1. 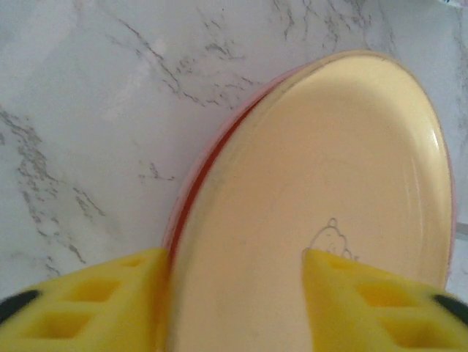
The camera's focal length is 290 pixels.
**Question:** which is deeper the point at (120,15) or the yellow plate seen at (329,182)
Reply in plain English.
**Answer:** Farther: the yellow plate seen at (329,182)

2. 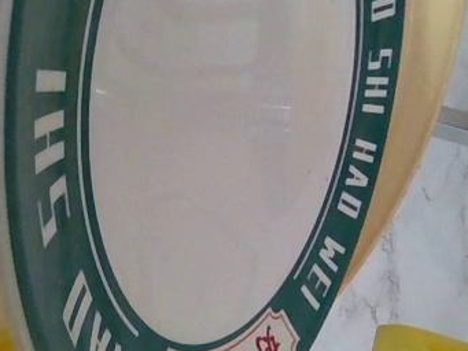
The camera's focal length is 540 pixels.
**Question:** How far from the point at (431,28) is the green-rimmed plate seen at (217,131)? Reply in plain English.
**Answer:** Approximately 9.3 centimetres.

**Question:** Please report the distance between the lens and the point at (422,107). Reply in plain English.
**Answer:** The depth is 20.5 centimetres.

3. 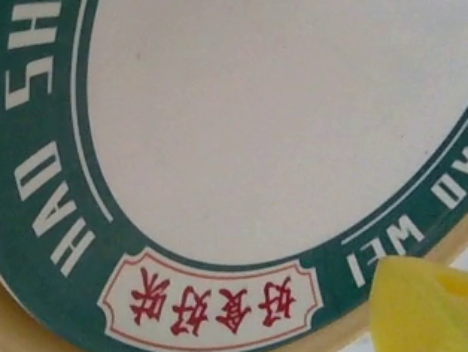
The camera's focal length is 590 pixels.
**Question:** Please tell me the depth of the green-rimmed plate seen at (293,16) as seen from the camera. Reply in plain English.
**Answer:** Roughly 13.9 centimetres from the viewpoint.

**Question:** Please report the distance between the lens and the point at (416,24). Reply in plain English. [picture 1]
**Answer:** 19.6 centimetres or so.

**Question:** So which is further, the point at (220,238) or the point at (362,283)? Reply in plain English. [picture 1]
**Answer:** The point at (220,238) is more distant.

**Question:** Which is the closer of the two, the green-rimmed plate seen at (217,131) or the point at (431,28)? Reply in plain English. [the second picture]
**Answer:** Looks like the green-rimmed plate seen at (217,131).

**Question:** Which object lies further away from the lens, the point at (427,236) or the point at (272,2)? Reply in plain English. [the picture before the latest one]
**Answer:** The point at (427,236), by depth.

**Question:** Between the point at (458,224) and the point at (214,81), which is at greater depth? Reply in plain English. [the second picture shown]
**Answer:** The point at (458,224) is the more distant one.

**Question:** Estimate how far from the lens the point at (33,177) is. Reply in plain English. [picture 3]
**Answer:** Roughly 10.6 centimetres from the viewpoint.

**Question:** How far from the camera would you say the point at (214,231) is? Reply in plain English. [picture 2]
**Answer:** 15.4 centimetres, roughly.

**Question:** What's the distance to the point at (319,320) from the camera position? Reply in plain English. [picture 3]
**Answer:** About 18.5 centimetres.

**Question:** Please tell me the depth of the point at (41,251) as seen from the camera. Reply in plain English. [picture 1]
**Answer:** Looks like 10.2 centimetres.

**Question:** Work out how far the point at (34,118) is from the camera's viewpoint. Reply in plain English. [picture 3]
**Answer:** 10.1 centimetres from the camera.

